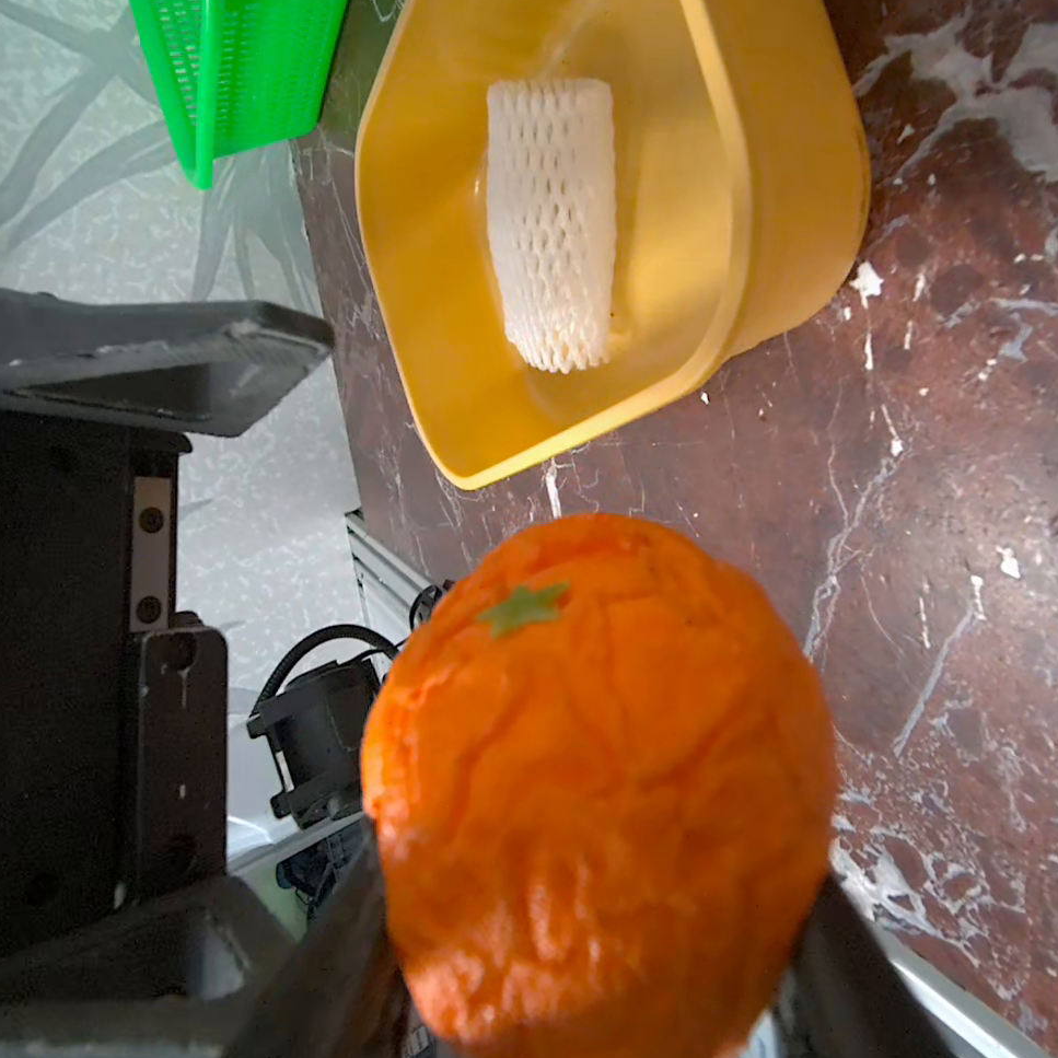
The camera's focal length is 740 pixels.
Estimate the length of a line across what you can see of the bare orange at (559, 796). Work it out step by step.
True size ≈ 5.0 cm
Edges: (363, 796), (836, 796)
Apparent size = 836 − 363 = 473 px
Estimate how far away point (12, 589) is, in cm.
14.5
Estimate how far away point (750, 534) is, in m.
0.281
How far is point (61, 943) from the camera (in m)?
0.137
